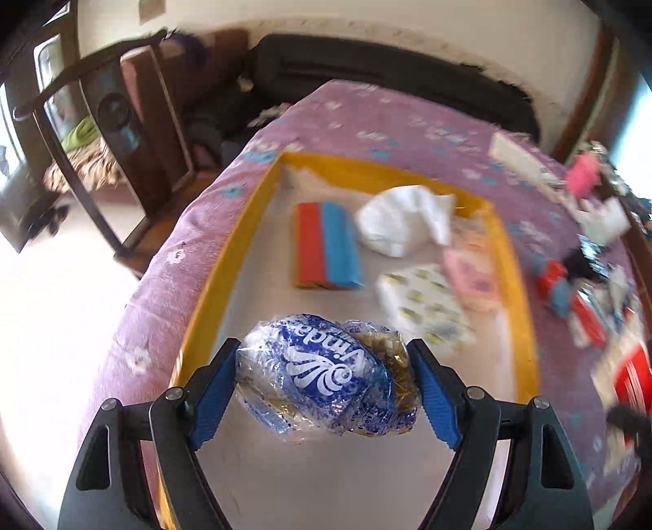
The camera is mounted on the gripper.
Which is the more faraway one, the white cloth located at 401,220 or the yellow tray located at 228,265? the white cloth
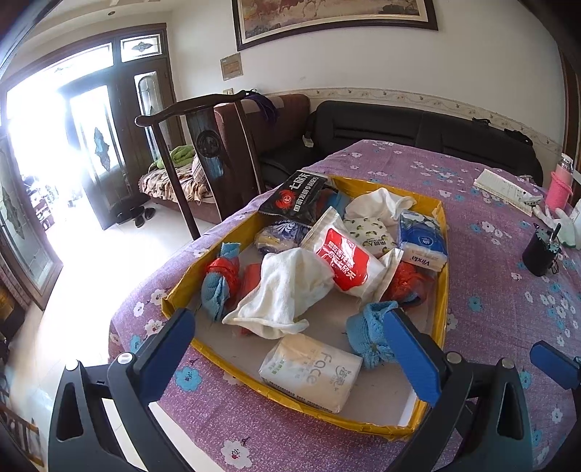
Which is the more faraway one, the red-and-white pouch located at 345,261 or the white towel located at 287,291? the red-and-white pouch
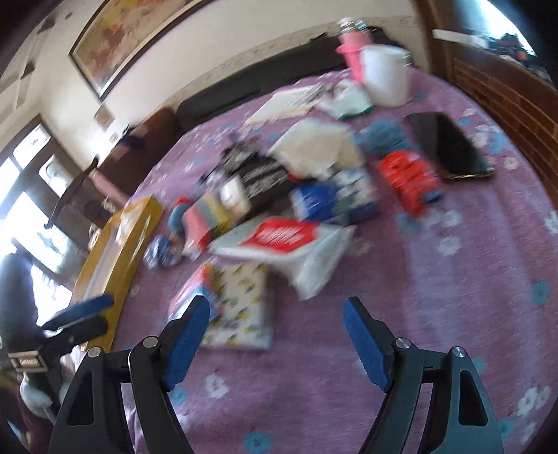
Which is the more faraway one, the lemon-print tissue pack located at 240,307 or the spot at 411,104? the spot at 411,104
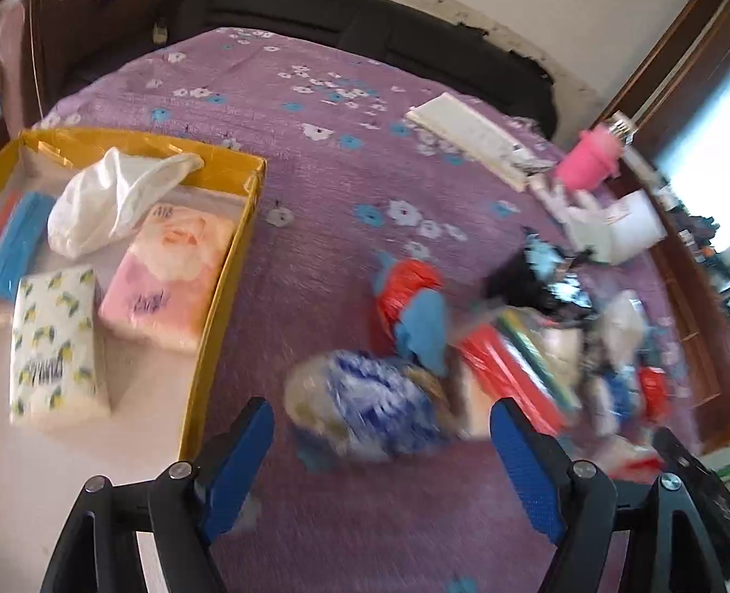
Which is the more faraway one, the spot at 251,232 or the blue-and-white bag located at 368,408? the spot at 251,232
